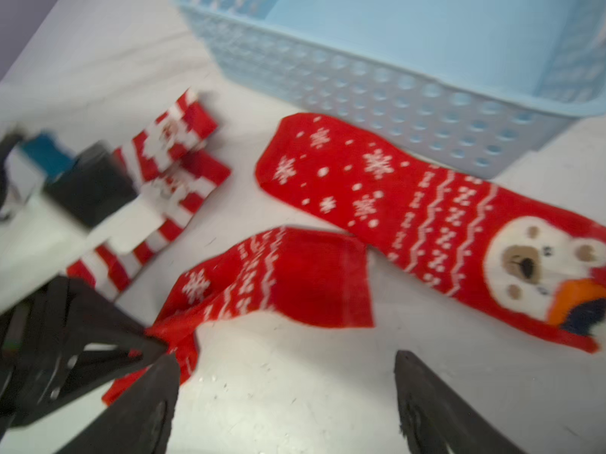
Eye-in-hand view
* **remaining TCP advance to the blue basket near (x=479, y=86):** 8 cm
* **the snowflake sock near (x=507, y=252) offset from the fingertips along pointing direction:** 8 cm
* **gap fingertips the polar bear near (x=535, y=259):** 18 cm
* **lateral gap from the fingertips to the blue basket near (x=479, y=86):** 10 cm right
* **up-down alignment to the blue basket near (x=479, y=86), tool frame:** 9 cm up
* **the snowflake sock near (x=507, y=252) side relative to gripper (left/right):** right
